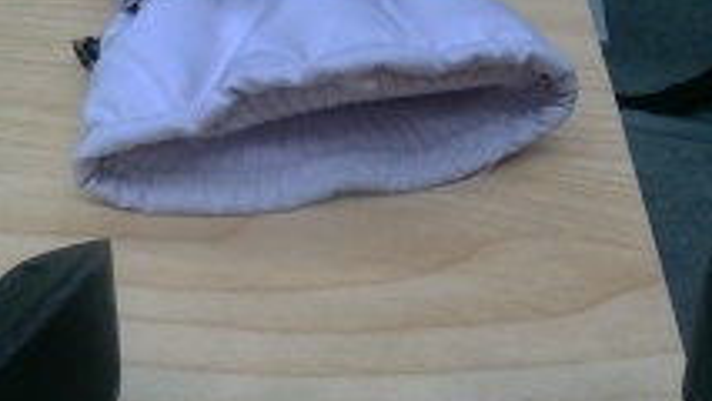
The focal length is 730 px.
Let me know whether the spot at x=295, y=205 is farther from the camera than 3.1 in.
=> Yes
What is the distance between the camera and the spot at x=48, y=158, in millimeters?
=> 178 mm
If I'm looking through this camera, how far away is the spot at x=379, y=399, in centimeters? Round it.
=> 14 cm
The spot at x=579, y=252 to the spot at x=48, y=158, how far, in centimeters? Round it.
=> 13 cm
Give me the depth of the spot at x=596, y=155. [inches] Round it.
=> 8 in
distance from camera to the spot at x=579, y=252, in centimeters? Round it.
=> 17 cm
